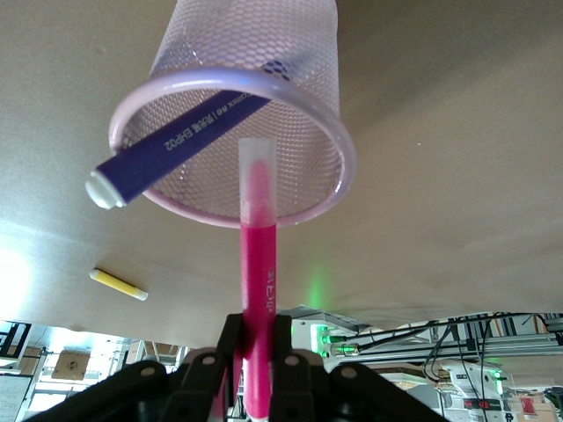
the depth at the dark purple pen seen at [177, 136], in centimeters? 12.0 centimeters.
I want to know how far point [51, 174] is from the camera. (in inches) 11.9 inches.
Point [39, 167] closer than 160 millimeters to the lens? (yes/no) No.
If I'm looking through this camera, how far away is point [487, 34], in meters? 0.174 meters.
